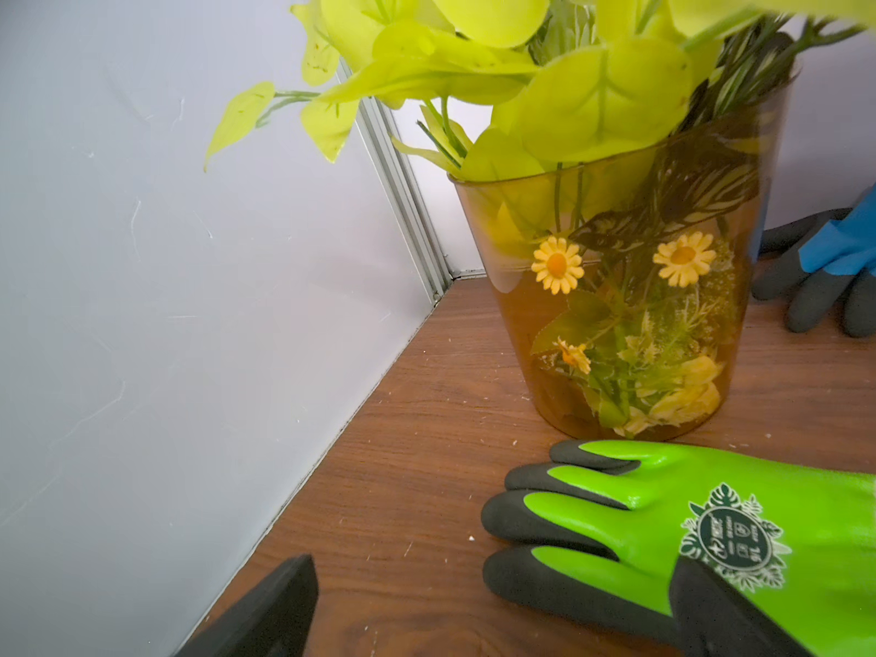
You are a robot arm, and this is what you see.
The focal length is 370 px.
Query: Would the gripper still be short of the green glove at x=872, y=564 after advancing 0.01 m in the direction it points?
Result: Yes
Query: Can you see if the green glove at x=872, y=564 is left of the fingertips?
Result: No
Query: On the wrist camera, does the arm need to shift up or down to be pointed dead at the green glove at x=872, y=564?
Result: Down
